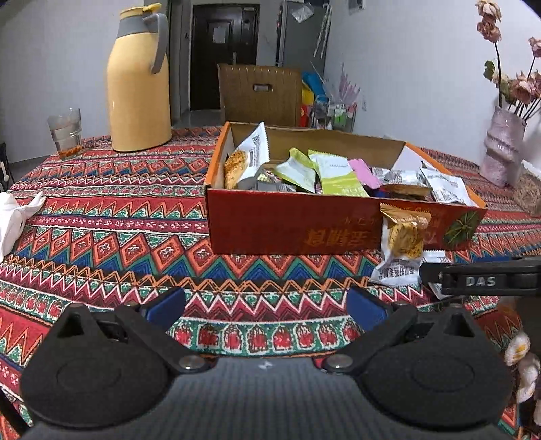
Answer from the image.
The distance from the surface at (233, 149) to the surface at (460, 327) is 36.1 centimeters.
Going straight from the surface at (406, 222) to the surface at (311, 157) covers 17.5 centimeters.
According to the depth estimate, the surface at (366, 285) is 21.3 centimeters from the camera.
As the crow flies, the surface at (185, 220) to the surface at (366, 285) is 20.1 centimeters.
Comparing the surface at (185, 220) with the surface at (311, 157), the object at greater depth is the surface at (311, 157).
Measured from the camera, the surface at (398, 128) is 129.0 centimeters away.
